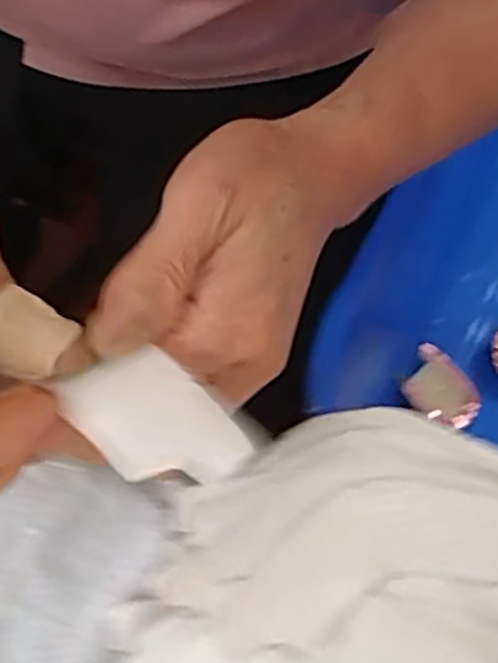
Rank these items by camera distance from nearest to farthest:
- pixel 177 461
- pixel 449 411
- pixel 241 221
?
pixel 177 461 < pixel 241 221 < pixel 449 411

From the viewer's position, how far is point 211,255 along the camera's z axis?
21.0 centimetres

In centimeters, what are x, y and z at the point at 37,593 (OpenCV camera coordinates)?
(-7.6, 9.4, 27.3)

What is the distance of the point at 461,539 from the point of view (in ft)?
0.89

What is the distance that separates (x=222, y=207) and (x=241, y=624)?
134 mm

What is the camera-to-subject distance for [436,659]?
0.26 metres

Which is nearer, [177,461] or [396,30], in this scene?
[177,461]

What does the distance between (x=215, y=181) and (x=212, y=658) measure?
0.488 ft

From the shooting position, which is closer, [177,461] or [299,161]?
[177,461]

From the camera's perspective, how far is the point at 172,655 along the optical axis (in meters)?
0.25

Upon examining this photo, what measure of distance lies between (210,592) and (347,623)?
0.147 feet

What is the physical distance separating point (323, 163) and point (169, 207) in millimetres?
52

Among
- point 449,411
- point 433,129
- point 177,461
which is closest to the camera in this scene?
point 177,461

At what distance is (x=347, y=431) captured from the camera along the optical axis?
28.8 cm

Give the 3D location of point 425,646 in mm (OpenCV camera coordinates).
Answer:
(56, 101, 256)

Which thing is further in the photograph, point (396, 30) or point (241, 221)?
point (396, 30)

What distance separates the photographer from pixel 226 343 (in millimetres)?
207

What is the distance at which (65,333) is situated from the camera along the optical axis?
0.630 feet

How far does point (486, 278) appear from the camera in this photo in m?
0.57

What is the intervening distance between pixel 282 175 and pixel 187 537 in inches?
5.16

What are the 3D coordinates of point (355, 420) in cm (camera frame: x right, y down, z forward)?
(4.0, 3.3, 29.1)

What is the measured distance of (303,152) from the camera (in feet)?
0.74

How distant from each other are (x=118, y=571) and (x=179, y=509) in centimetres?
3.1
